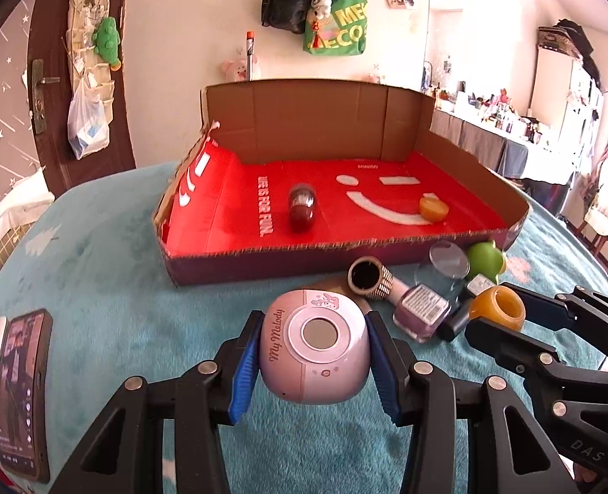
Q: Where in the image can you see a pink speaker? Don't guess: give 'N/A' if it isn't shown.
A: (314, 356)
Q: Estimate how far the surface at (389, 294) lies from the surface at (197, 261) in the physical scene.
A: 5.7 inches
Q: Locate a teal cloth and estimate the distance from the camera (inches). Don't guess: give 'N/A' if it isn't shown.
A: (107, 278), 7.8 inches
